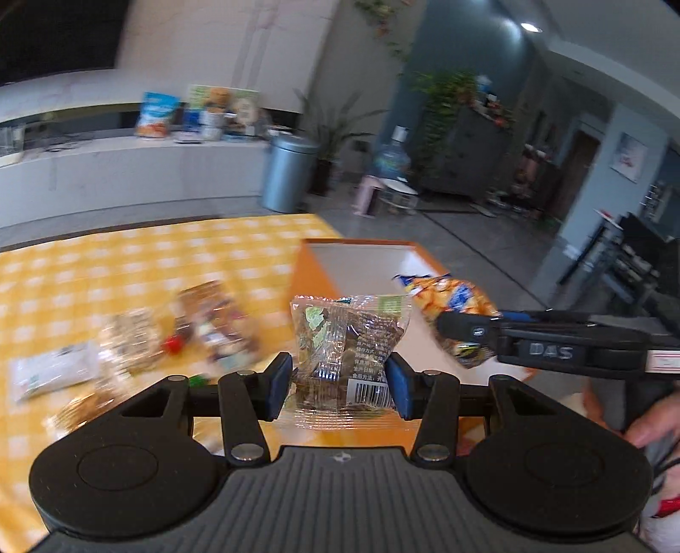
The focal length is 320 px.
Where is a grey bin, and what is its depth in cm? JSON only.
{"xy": [293, 154], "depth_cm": 150.3}
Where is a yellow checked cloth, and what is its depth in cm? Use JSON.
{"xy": [147, 275], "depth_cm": 42.3}
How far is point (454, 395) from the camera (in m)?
0.084
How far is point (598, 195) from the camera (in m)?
2.992
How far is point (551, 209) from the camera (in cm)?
451.0
